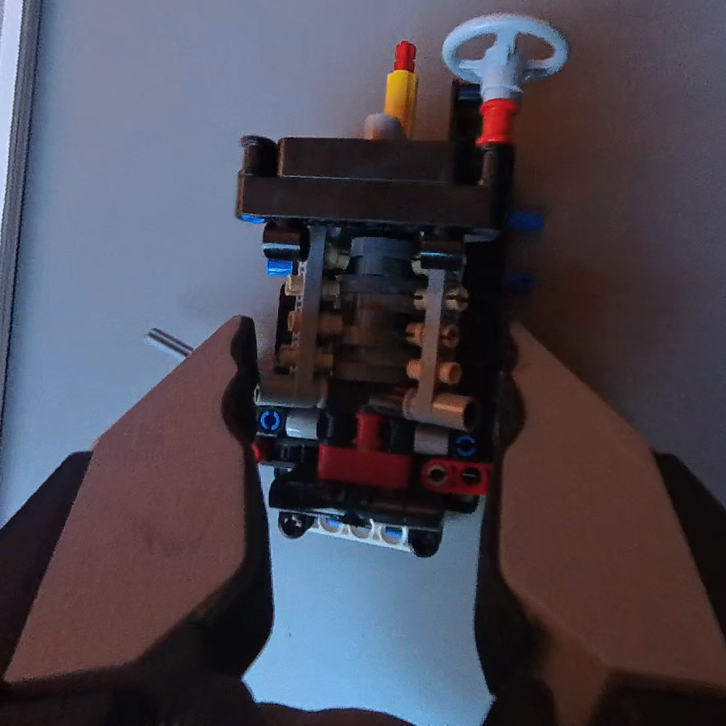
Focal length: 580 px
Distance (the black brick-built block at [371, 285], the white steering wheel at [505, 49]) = 5.1 centimetres
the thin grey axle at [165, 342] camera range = 17.6 centimetres
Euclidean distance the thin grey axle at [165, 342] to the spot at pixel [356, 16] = 10.6 centimetres
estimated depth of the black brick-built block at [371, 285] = 12.7 centimetres
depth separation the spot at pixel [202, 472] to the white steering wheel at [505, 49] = 2.1 centimetres
